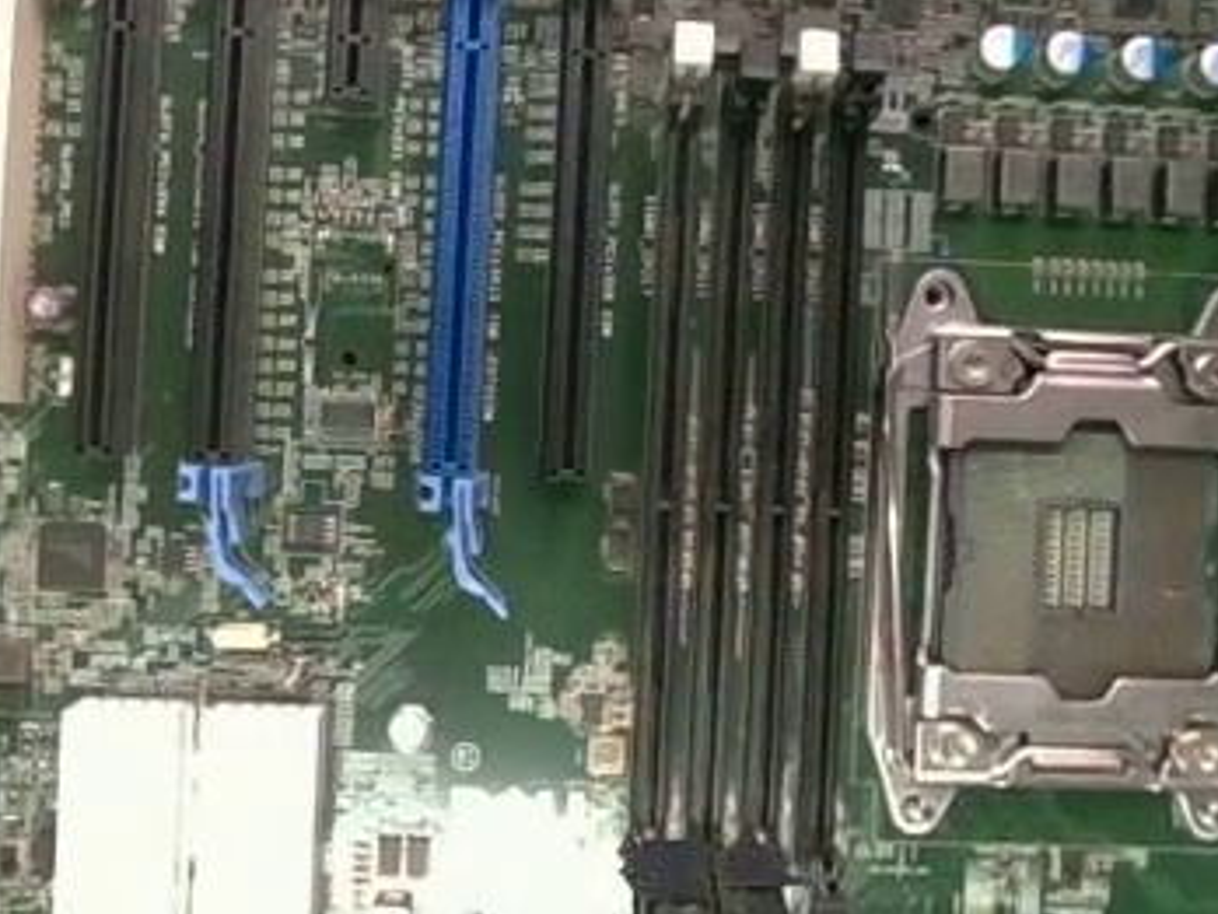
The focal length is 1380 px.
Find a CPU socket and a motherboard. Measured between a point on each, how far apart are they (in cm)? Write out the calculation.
CPU socket: at (1079, 530), depth ≈ 25.3 cm
Motherboard: at (792, 323), depth ≈ 25.0 cm
Difference in the image plane ≈ 6.5 cm
Depth difference = 25.3 − 25.0 = 0.3 cm
Distance = √(difference in the image plane² + depth difference²) = √(6.5² + 0.3²) = 6.5 cm
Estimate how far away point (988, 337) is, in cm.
25.1
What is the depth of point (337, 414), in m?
0.25
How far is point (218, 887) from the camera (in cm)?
24.1
